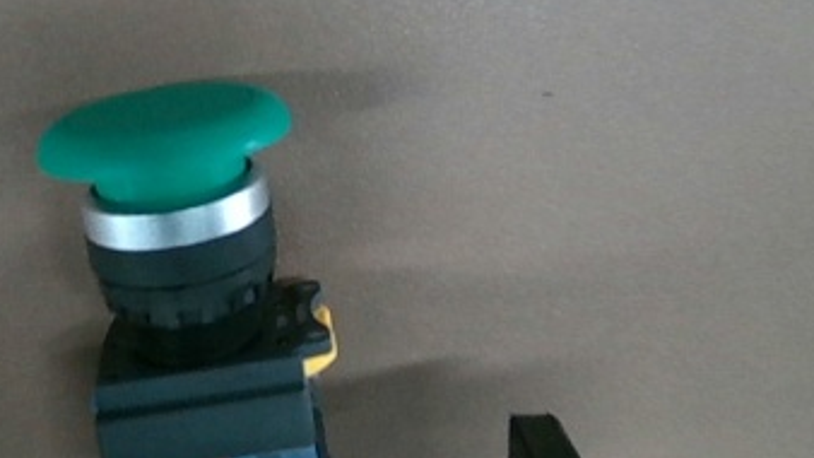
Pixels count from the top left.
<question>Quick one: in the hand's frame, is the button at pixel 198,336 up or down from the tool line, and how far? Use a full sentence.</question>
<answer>The up/down offset of the button at pixel 198,336 from the tool axis, in the tool frame, is 2.6 cm up.</answer>
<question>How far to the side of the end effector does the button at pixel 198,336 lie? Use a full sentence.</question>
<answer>For the fingers to line up with the button at pixel 198,336, the hand should shift 0.4 cm left.</answer>
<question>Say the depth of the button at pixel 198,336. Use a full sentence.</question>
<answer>Seen from the camera, the button at pixel 198,336 lies at a depth of 14.1 cm.</answer>
